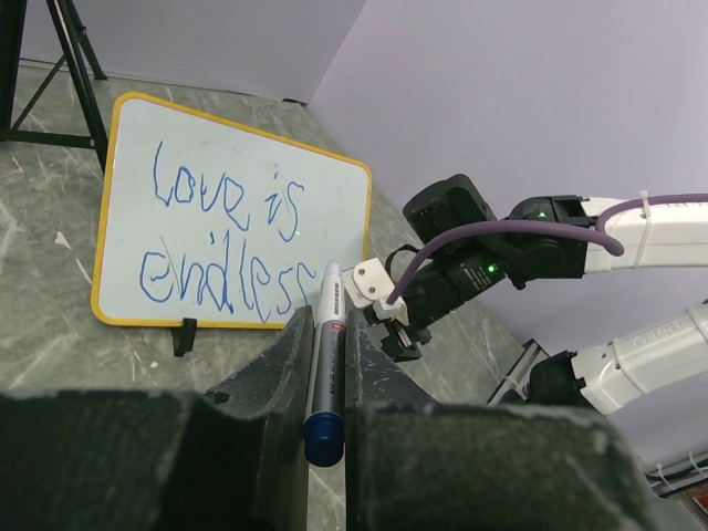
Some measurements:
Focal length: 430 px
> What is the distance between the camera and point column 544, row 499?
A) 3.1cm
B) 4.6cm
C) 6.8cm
A
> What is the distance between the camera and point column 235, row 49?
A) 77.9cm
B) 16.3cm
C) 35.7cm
A
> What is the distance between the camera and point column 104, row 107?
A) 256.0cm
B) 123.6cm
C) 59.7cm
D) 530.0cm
C
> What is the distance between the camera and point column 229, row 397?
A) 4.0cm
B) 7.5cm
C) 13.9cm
B
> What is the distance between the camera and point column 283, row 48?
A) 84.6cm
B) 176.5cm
A
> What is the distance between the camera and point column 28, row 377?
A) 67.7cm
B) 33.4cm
B
